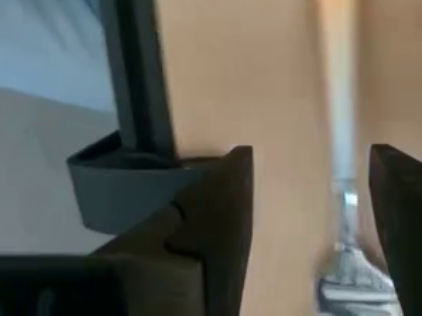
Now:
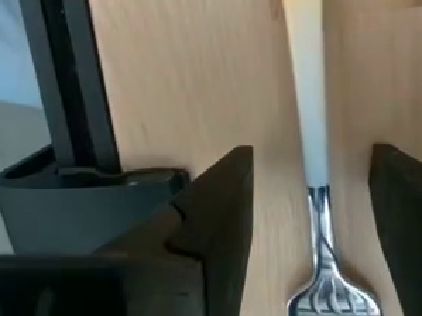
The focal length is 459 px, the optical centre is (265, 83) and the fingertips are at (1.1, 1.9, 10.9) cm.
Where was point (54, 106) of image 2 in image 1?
[123, 98]
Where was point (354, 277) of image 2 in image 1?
[373, 257]
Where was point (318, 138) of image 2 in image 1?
[346, 133]
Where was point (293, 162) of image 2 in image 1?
[324, 153]
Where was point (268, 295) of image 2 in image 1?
[300, 269]
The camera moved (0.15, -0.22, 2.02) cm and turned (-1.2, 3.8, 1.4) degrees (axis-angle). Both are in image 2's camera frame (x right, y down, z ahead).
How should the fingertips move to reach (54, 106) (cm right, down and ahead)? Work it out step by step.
Same point in image 1: (123, 98)
Lens distortion: small
With the camera's turn undone = (123, 98) rotated by (1.2, -3.8, -1.4) degrees = (89, 93)
Shift in x = 89 - 54 = 35 px
Pixels from centre = 89 - 265 = -176 px
Depth = (focal length · move right - pixels from centre · move ahead) / shift = (459 · 0.15 - (-176) · 2.02) / 35 = (68.85 - (-355.52)) / 35 = 424.37 / 35 = 12.1 cm
Right of the camera = (x - centre x) · depth / focal length = (54 - 265) · 12.1 / 459 = -5.6 cm
Down from the camera = (y - centre y) · depth / focal length = (106 - 83) · 12.1 / 459 = 0.6 cm
Offset = (right, down, depth) - fingertips = (-5.6, 0.6, 12.1) - (1.1, 1.9, 10.9) = (-6.7, -1.3, 1.2) cm
Would the fingertips close on that exact spot? no
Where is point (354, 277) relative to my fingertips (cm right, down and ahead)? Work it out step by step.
Same point in image 1: (373, 257)
Lens distortion: small
With the camera's turn undone = (373, 257) rotated by (1.2, -3.8, -1.4) degrees = (345, 242)
Shift in y = 242 - 277 = -35 px
Pixels from centre = 242 - 83 = 159 px
Depth = (focal length · move down - pixels from centre · move ahead) / shift = (459 · (-0.22) - 159 · 2.02) / (-35) = (-100.98 - 321.18) / (-35) = -422.16 / (-35) = 12.1 cm
Right of the camera = (x - centre x) · depth / focal length = (354 - 265) · 12.1 / 459 = 2.3 cm
Down from the camera = (y - centre y) · depth / focal length = (277 - 83) · 12.1 / 459 = 5.1 cm
Offset = (right, down, depth) - fingertips = (2.3, 5.1, 12.1) - (1.1, 1.9, 10.9) = (1.2, 3.2, 1.2) cm
Would the fingertips close on that exact spot? no
